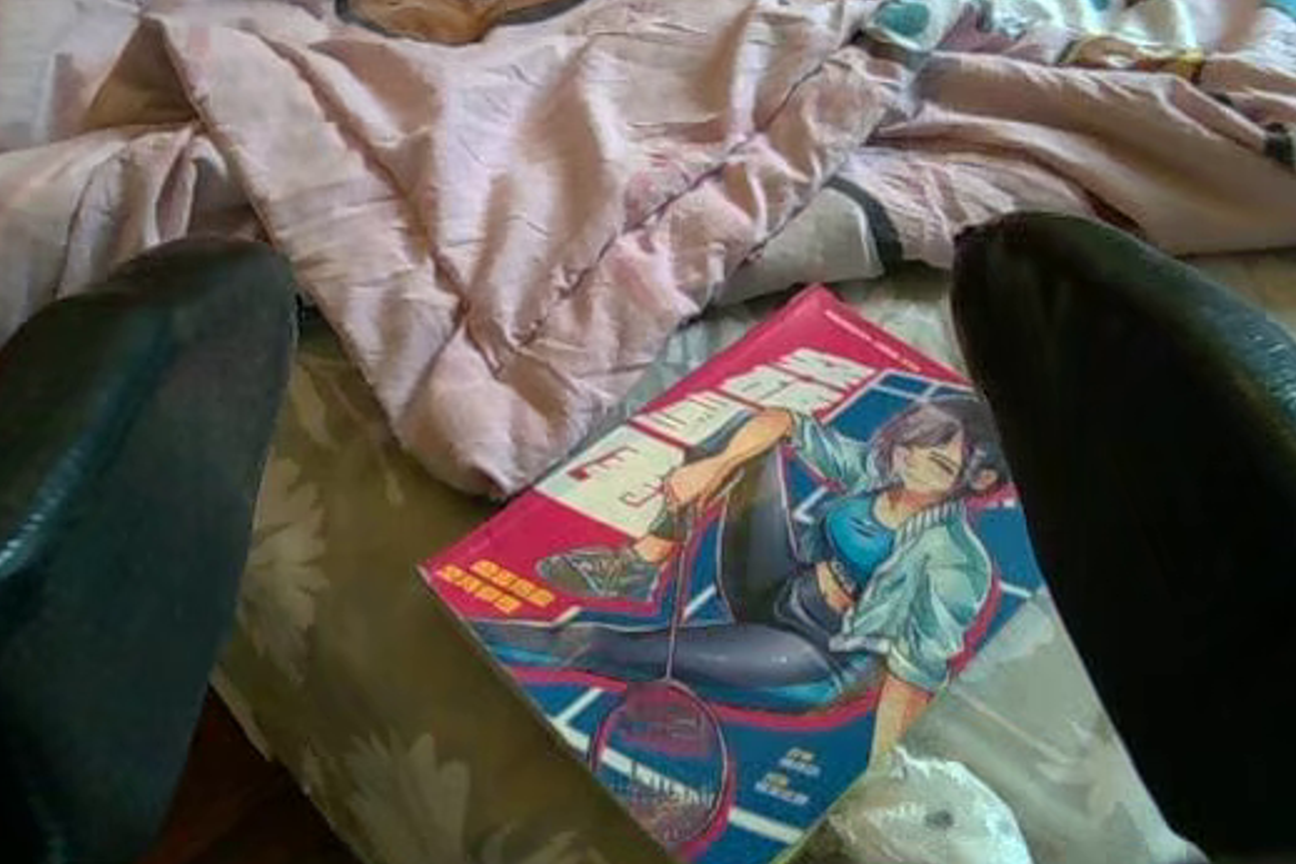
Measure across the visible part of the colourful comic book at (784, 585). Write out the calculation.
Real size: about 12.6 cm
Endpoints: (636, 413), (905, 725)
Size in the image = sqrt((905 - 636)^2 + (725 - 413)^2) = 412 px
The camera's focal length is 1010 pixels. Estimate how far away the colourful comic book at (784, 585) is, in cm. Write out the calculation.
Distance from the camera = focal length * real size / size in the image = 1010 * 12.6 / 412 = 30.9 cm
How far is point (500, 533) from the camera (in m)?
0.30
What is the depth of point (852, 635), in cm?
27.9
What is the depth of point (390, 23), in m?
0.50
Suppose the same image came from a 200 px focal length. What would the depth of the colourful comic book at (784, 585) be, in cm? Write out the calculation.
Distance from the camera = focal length * real size / size in the image = 200 * 12.6 / 412 = 6.1 cm
